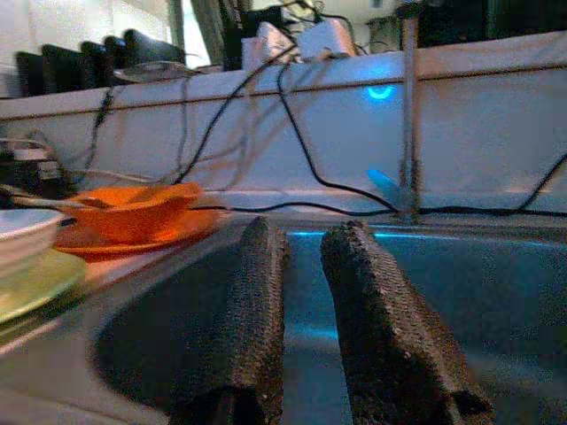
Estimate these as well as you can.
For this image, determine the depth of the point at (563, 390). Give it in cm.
37.3cm
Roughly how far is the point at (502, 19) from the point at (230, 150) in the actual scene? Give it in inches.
17.3in
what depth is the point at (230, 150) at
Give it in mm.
605mm
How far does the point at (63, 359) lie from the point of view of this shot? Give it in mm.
222mm
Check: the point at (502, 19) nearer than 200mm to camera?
no
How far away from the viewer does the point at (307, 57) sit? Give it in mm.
504mm
